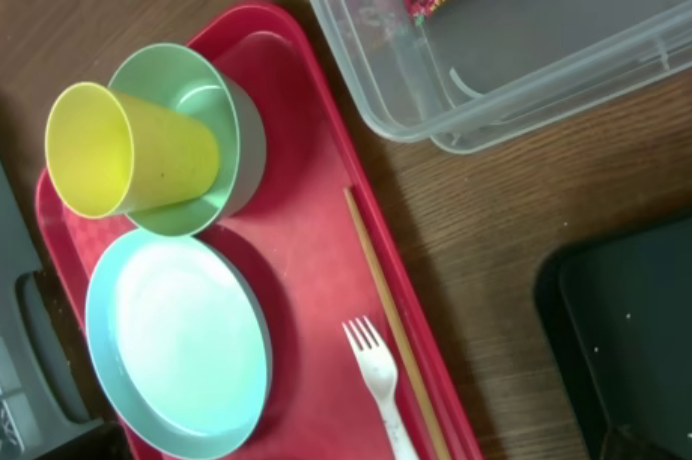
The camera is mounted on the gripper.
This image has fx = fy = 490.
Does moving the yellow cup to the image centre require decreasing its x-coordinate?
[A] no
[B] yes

[A]

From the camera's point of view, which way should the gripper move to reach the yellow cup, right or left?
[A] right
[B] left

[B]

